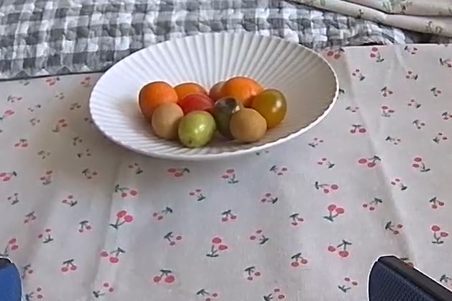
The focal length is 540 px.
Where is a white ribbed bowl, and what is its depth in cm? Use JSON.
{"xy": [293, 68], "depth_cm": 50.7}
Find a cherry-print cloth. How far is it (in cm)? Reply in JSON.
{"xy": [173, 283], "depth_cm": 34.1}
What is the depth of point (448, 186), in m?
0.384
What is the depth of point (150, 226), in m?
0.391
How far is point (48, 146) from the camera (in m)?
0.492
